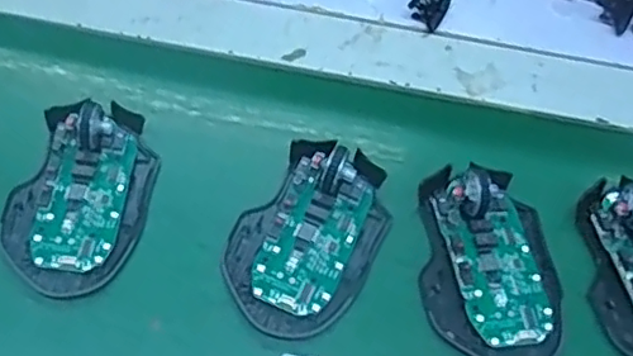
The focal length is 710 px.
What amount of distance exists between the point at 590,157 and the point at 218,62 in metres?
0.241

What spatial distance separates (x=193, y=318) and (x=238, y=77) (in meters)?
0.163

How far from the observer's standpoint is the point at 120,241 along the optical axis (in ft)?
1.269

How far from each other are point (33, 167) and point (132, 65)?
96mm

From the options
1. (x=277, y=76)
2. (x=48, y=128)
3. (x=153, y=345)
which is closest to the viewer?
(x=153, y=345)

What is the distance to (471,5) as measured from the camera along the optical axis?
0.511m

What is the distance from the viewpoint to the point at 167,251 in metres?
0.389

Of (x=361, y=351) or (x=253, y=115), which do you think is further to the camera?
(x=253, y=115)

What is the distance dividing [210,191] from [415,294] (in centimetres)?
12.9

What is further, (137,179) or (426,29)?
(426,29)

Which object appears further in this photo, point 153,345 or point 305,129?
point 305,129

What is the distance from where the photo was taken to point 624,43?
51.0 centimetres

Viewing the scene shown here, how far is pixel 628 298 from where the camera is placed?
40.2 centimetres

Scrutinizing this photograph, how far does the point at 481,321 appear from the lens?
38.4 cm

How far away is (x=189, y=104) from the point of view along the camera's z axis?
1.449 feet

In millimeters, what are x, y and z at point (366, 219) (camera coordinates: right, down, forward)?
(28, 24, 410)

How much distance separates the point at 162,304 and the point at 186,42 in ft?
0.594

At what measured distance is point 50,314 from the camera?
36.4 centimetres

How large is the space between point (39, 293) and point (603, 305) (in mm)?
303

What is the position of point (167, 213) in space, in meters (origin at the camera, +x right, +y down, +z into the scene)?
(-0.085, 0.020, 0.401)

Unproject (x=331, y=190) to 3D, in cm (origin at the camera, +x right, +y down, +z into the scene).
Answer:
(0.8, 0.7, 41.0)

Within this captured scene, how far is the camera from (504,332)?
38.1cm

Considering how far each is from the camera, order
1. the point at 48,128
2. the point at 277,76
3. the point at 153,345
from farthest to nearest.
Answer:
1. the point at 277,76
2. the point at 48,128
3. the point at 153,345
